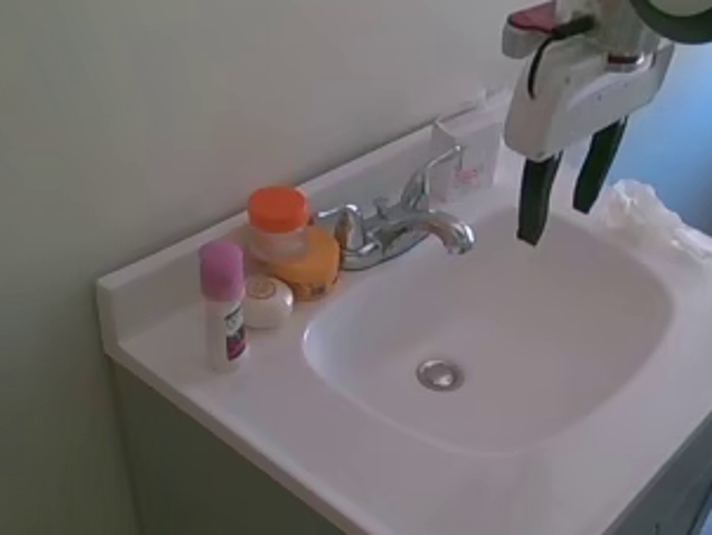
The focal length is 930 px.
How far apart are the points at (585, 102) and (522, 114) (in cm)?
6.0
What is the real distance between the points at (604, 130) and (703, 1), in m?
0.262
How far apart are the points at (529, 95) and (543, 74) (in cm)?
1.9
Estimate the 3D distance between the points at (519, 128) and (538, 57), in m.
0.057
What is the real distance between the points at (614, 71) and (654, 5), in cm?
16.5
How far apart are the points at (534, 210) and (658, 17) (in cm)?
22.9
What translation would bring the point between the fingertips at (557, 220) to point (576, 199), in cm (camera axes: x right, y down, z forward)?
2.0, -2.4, 2.6
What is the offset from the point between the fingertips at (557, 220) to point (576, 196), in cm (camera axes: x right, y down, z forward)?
2.0, -2.6, 2.5
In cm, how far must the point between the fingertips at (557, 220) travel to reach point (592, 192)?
4.5
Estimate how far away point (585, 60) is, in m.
0.680
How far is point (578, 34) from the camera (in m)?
0.676
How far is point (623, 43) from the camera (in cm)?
68.8
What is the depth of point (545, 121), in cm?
68.0
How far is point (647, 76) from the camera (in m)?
0.786
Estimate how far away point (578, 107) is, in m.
0.709
